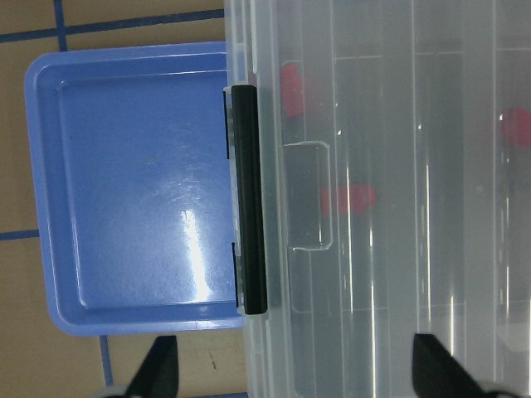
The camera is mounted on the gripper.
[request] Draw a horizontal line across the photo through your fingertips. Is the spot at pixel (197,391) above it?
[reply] No.
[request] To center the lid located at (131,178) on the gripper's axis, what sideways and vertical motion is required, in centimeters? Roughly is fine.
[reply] 18 centimetres left, then 5 centimetres up.
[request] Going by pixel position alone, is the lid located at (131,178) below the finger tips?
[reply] No.
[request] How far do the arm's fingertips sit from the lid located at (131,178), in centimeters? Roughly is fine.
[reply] About 37 centimetres.
